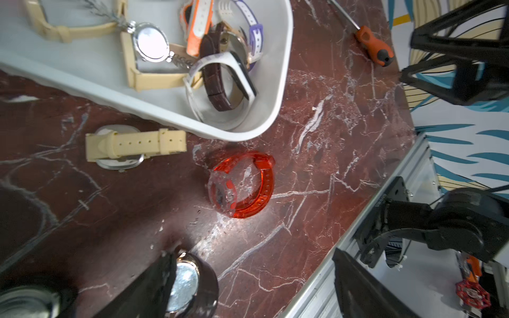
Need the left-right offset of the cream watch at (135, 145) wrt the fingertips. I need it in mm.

left: 83

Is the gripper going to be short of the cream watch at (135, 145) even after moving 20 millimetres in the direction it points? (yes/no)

yes

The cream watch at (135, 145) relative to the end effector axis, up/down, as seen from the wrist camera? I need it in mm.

up: 39

